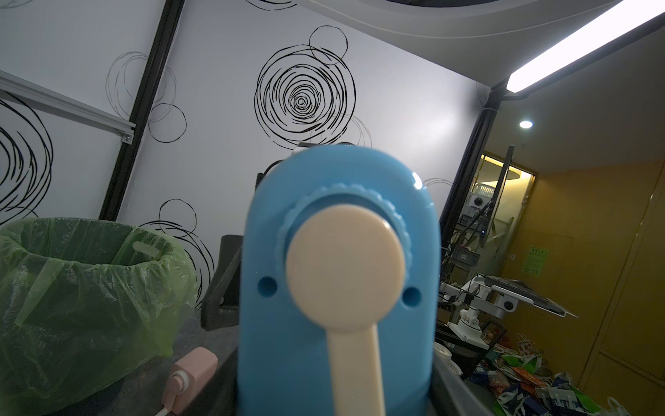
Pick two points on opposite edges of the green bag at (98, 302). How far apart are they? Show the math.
Real span ≈ 26.7 cm
Edges: (98, 220), (98, 391)
Span in pixels = 391 - 220 = 171 px
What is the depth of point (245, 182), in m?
0.751
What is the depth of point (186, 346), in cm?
55.3
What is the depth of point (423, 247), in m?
0.063
